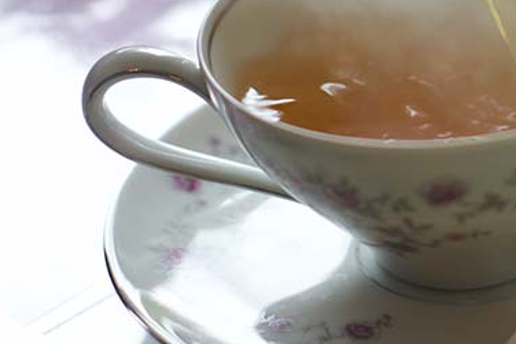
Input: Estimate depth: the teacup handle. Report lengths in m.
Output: About 0.419 metres.
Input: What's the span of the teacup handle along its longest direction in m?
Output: Probably 0.047 metres.
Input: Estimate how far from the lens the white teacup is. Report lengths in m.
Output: 0.374 metres, roughly.
